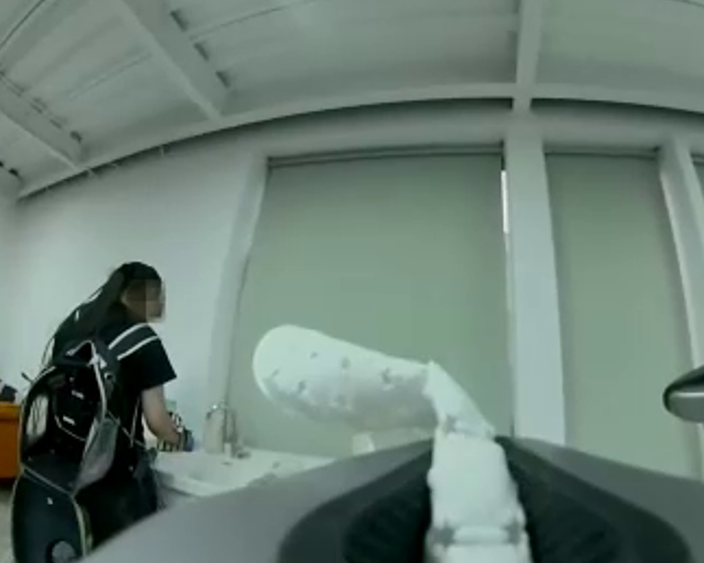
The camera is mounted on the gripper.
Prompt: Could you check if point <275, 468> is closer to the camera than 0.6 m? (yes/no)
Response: no

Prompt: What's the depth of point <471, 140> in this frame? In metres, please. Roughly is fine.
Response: The depth is 1.8 m.

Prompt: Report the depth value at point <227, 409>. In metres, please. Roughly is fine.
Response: 1.6 m.

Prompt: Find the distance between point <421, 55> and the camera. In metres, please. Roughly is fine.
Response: It's roughly 1.6 m from the lens.

